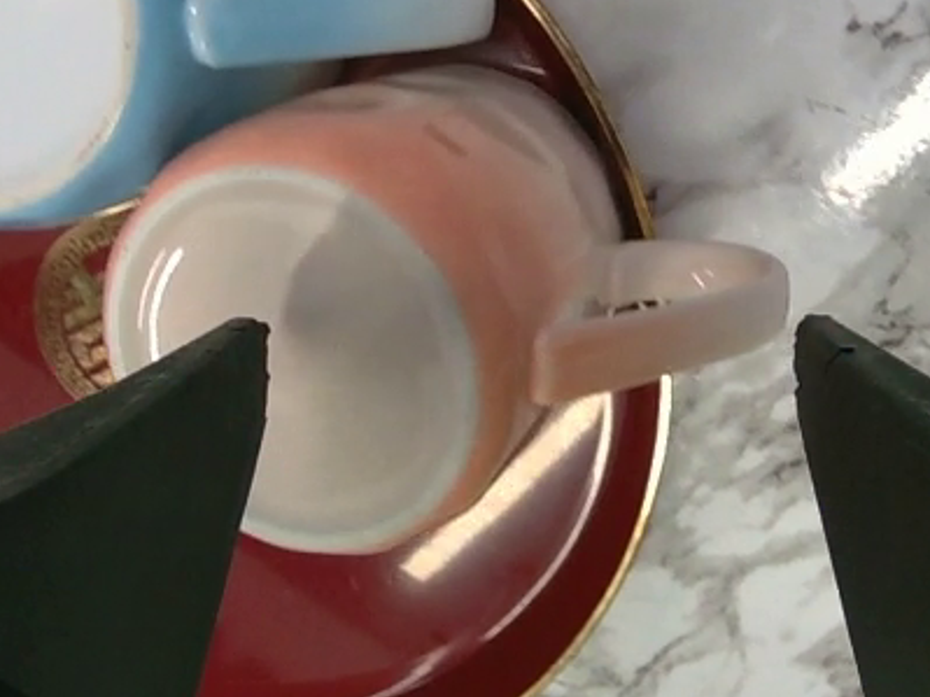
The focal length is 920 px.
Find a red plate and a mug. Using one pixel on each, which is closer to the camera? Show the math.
Red plate: pixel (350, 665), depth ≈ 29.0 cm
Mug: pixel (416, 227), depth ≈ 14.6 cm
Comparison: 14.6 < 29.0
Closer: mug
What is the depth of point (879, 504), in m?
0.108
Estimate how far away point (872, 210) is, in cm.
23.9
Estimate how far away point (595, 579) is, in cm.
25.1
